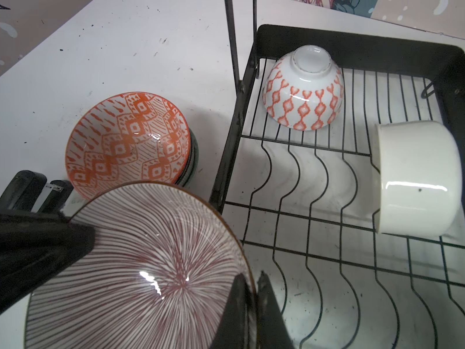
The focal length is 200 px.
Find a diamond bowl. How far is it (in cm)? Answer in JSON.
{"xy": [304, 90], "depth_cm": 23.8}
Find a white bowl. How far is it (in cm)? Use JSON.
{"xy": [417, 181], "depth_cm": 15.5}
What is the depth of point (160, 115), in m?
0.228
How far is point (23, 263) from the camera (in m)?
0.087
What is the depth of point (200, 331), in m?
0.117
